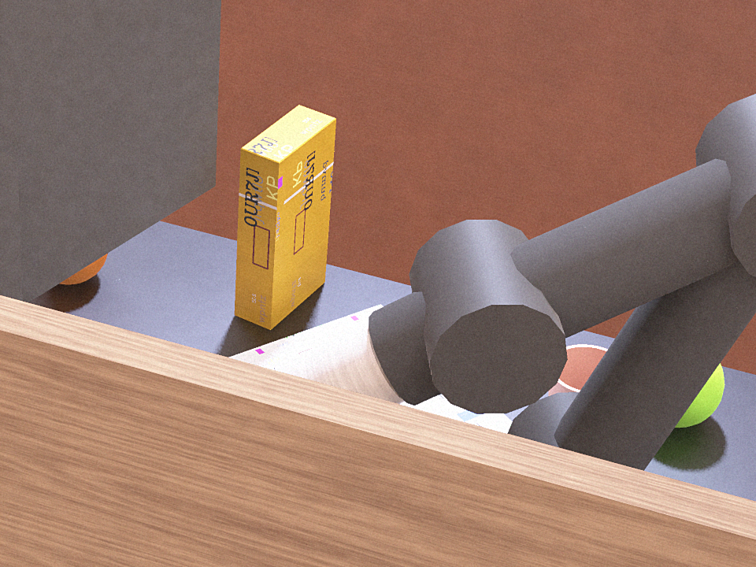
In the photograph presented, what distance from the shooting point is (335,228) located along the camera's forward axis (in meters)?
2.308

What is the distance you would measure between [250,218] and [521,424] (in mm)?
360

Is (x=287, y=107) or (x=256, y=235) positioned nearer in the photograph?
(x=256, y=235)

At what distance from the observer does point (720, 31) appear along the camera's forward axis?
79.67 inches

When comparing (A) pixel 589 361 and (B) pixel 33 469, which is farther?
(A) pixel 589 361

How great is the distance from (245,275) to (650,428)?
47.9 cm

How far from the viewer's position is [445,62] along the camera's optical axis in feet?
7.043

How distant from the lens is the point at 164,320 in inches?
70.69

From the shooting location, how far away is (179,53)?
1.629m

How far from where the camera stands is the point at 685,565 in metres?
0.725

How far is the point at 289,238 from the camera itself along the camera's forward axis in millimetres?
1763

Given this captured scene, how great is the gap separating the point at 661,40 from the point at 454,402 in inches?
32.22

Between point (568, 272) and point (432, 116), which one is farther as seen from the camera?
point (432, 116)

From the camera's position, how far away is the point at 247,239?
5.763 feet

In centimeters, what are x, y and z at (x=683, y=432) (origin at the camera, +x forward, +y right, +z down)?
(171.9, 25.5, 12.4)

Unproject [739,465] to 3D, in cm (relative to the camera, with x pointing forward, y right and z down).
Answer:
(168.8, 29.6, 14.9)

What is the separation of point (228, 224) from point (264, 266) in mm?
601
